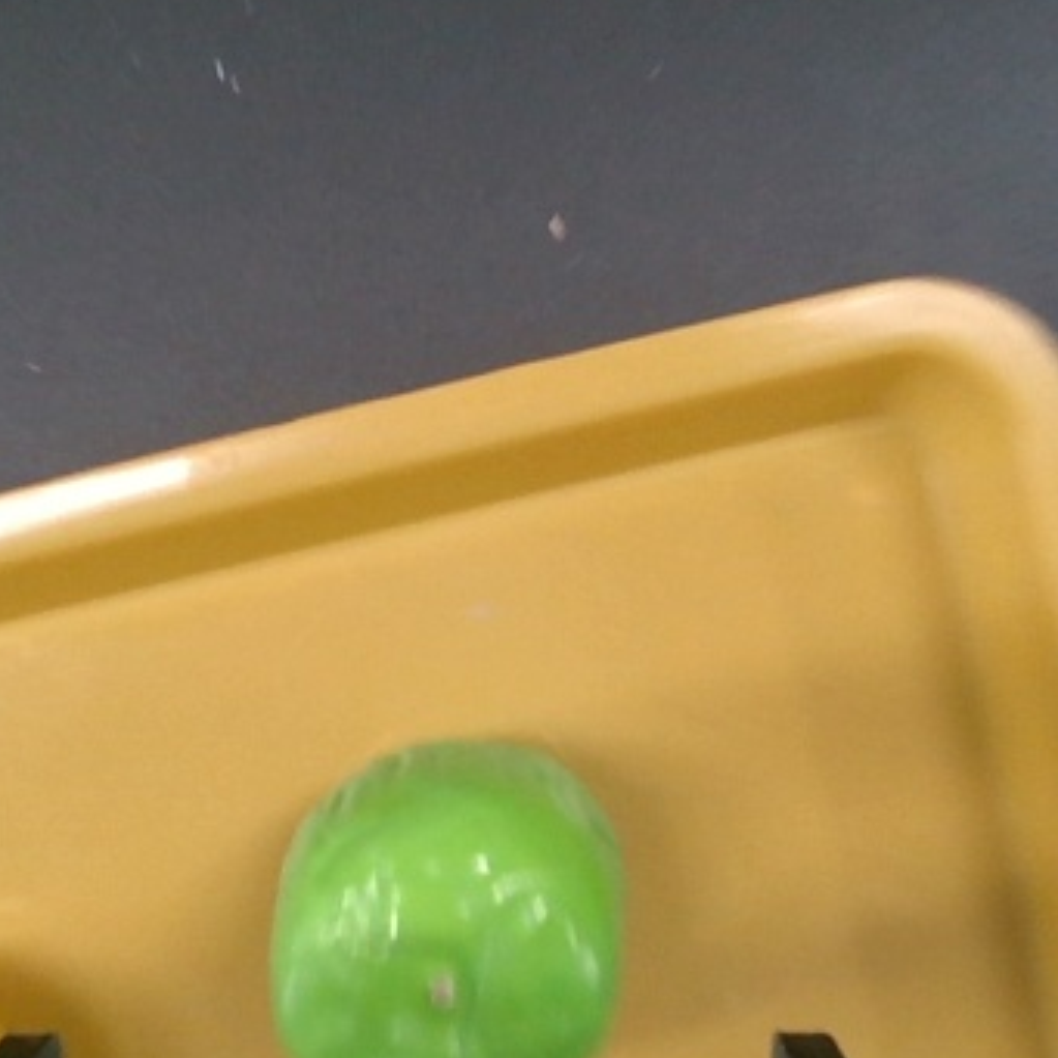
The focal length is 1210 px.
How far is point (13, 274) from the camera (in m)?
0.259
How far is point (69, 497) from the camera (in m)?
0.234
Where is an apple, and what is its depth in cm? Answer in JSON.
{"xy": [451, 938], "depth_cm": 19.1}
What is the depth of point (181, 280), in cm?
25.9
